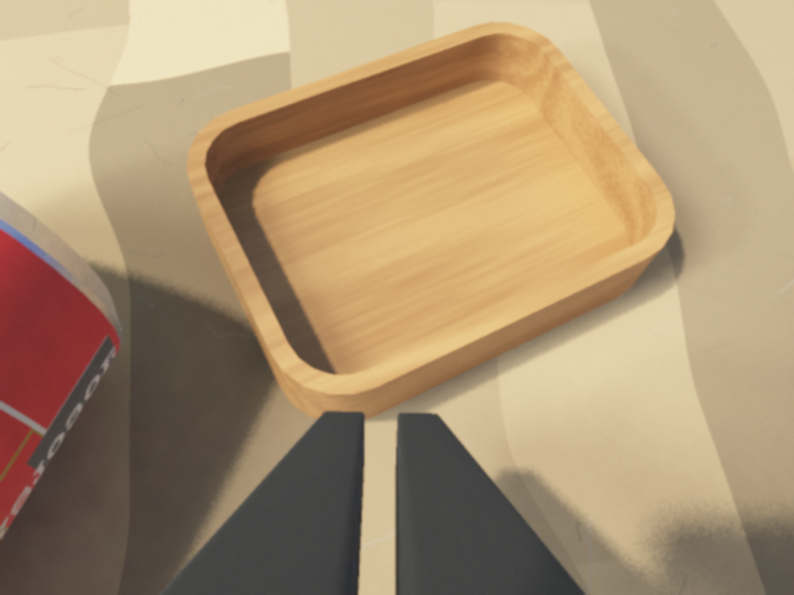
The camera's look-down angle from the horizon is 64 degrees.
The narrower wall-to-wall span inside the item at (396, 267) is 5.7 cm.
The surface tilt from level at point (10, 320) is 62 degrees.
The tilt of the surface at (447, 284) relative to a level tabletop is 0 degrees.
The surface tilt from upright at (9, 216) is 28 degrees.
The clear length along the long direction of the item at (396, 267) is 7.6 cm.
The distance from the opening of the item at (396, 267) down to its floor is 1.4 cm.
